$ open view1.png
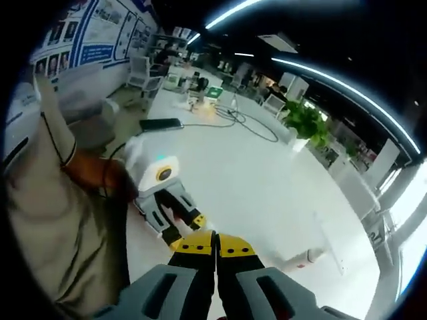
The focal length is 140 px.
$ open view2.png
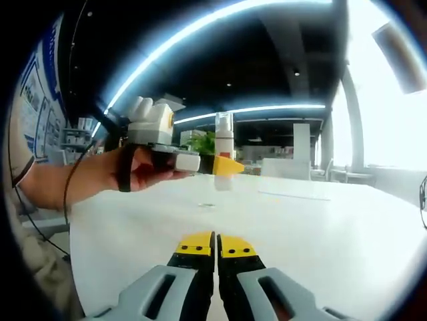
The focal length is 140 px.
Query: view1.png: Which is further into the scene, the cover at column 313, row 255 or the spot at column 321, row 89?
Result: The spot at column 321, row 89 sits farther back.
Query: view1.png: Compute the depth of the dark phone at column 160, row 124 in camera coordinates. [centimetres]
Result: Somewhere near 46.8 centimetres.
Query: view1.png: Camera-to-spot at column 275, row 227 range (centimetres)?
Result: Somewhere near 32.9 centimetres.
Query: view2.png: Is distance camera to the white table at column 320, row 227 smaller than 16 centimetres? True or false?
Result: false
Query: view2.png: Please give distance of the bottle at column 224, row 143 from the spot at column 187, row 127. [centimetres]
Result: Roughly 489.8 centimetres in a straight line.
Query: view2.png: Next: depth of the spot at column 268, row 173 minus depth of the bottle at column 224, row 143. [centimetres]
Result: It's 96.1 centimetres deeper.
